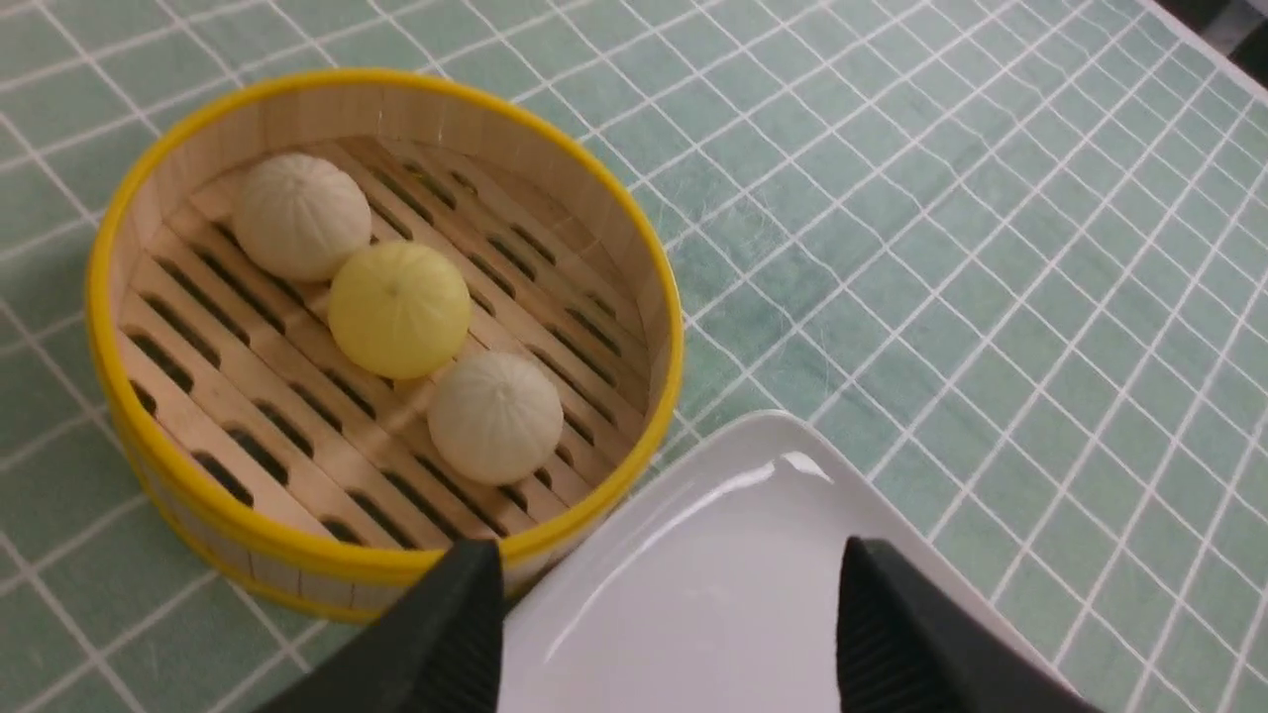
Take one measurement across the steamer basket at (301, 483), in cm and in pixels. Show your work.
Real size ≈ 21.9 cm
Opposite edges: (108, 398), (669, 271)
Apparent size = √((669 − 108)² + (398 − 271)²) = 575 px
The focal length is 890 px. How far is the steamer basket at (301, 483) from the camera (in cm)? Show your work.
Depth = focal length × real size ÷ apparent size = 890 × 21.9 ÷ 575 = 33.9 cm
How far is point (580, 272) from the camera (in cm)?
41.5
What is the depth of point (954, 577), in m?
0.416
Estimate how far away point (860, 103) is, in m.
0.573
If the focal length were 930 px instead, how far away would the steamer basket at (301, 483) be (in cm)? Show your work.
Depth = focal length × real size ÷ apparent size = 930 × 21.9 ÷ 575 = 35.4 cm
